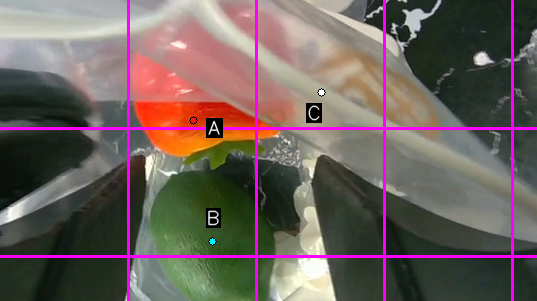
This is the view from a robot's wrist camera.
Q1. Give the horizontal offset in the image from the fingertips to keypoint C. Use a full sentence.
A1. Lining my fingers up with keypoint C takes a sideways move of 4 centimeters right.

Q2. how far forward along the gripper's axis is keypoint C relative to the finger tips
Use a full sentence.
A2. Depth-wise, along the approach, keypoint C lies in front of the fingers by 3 centimeters.

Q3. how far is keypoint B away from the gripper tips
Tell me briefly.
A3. Distance from the fingertips to keypoint B: 7 centimeters.

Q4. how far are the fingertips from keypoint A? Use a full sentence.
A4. The gap from the gripper tips to keypoint A is around 2 centimeters.

